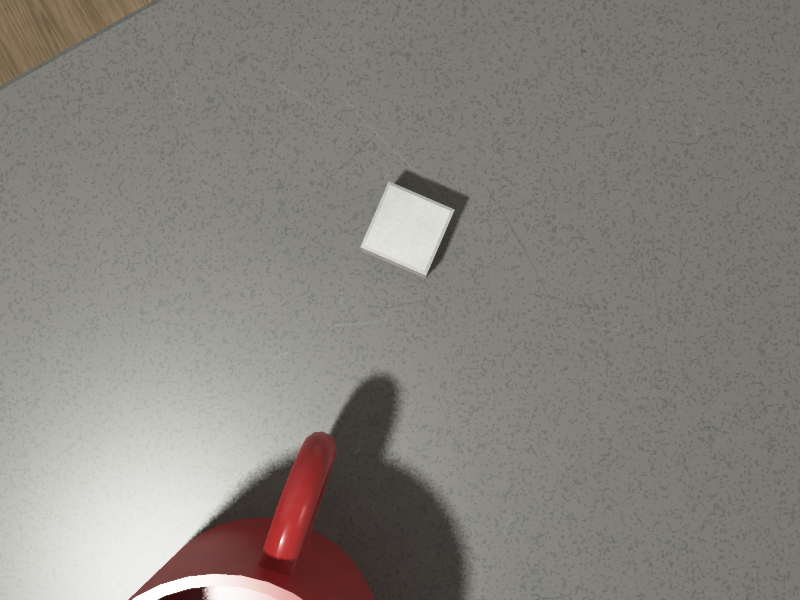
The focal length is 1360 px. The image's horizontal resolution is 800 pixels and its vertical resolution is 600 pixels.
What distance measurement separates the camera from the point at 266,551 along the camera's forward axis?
0.37 metres

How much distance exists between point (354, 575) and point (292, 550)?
7.9 centimetres

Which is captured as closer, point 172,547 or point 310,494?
point 310,494

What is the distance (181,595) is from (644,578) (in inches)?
6.14

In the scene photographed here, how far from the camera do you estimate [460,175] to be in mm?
464

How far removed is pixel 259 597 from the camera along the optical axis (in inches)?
17.94

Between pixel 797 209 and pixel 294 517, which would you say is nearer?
pixel 294 517

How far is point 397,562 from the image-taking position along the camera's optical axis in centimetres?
46.0

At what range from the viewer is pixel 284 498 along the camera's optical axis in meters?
0.37

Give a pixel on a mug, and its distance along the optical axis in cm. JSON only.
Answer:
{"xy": [275, 567], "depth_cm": 36.5}

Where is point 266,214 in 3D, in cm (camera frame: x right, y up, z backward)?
(-4.5, 2.9, -46.3)

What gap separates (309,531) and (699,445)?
13.6cm

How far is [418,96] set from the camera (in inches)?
18.28

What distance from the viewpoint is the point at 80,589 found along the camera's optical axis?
460 mm

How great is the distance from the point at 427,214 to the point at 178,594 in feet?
0.50

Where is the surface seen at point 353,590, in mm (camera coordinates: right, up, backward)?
(-14, -89, -417)

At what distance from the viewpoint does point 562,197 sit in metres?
0.46
